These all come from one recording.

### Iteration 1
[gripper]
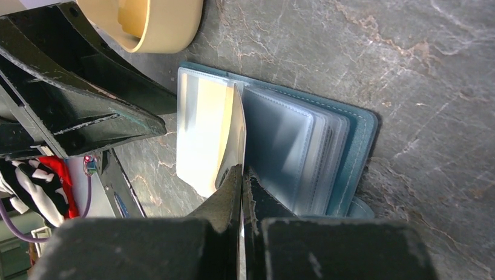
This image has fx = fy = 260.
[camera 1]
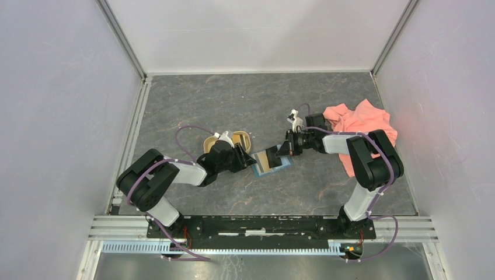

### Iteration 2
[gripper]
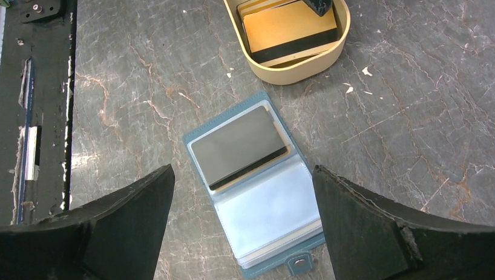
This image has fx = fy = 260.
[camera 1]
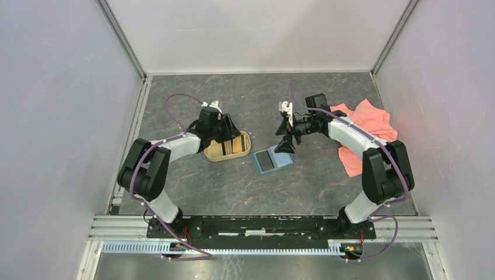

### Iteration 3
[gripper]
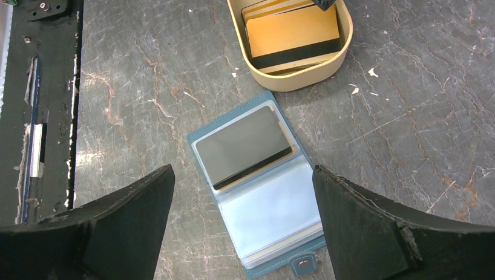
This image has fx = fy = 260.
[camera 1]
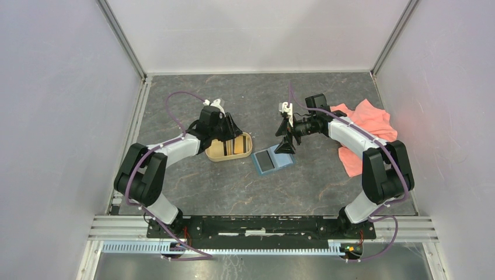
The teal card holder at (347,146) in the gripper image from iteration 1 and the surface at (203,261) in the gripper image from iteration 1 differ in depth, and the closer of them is the surface at (203,261) in the gripper image from iteration 1.
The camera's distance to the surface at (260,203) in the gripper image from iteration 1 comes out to 0.089 metres.
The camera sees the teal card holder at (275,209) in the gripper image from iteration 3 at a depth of 0.238 metres.
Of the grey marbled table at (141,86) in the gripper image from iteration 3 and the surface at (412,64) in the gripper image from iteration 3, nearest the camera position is the surface at (412,64) in the gripper image from iteration 3.
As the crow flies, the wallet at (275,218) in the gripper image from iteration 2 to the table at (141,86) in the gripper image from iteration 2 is 0.220 metres.
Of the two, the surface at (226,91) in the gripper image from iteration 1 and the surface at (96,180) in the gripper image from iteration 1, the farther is the surface at (96,180) in the gripper image from iteration 1.
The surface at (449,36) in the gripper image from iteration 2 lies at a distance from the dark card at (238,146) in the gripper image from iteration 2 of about 0.231 metres.
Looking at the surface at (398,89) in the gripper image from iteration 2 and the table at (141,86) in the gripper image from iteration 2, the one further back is the table at (141,86) in the gripper image from iteration 2.
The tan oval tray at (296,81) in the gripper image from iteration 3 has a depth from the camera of 0.255 metres.
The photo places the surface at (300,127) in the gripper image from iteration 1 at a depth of 0.120 metres.
